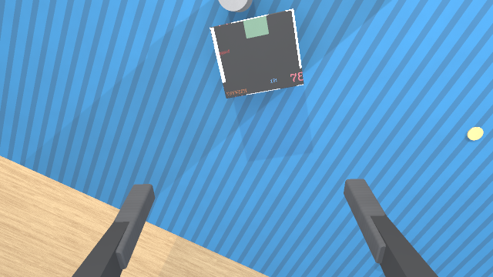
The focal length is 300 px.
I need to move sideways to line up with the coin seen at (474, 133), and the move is 29.2 cm right.
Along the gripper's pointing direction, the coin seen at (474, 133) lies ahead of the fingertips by 23.1 cm.
